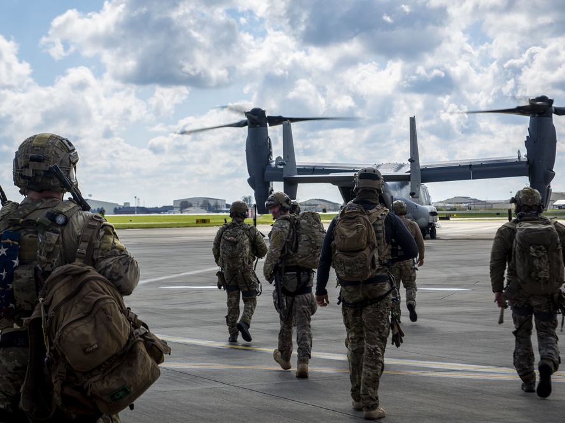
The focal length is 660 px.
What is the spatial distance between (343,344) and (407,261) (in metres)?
2.76

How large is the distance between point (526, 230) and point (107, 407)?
4.70 metres

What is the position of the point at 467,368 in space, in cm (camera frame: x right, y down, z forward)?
(199, 169, 716)

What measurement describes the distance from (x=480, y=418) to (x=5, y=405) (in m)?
3.72

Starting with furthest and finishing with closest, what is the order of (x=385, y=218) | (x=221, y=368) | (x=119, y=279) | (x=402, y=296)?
(x=402, y=296), (x=221, y=368), (x=385, y=218), (x=119, y=279)

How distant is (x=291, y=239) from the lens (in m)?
7.74

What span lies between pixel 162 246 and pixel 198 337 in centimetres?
2318

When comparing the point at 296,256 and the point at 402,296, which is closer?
the point at 296,256

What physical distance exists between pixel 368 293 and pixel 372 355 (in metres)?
0.53

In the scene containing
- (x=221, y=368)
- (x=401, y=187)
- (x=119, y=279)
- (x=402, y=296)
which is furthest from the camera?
(x=401, y=187)

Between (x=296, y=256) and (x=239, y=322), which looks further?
(x=239, y=322)

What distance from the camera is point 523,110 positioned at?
39.0m

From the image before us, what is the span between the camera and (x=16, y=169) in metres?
3.75

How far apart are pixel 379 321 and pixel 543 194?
114 feet

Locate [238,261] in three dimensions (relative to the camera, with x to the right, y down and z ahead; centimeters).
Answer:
(-63, 71, 939)

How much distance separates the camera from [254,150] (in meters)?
43.3

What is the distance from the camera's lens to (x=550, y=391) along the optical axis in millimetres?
6015

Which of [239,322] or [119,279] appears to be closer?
[119,279]

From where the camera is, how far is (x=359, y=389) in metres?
5.83

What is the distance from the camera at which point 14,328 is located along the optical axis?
136 inches

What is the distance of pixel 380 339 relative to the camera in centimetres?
572

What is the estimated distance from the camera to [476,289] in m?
14.4

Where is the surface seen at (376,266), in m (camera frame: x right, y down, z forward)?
(0.81, 0.48, 5.74)
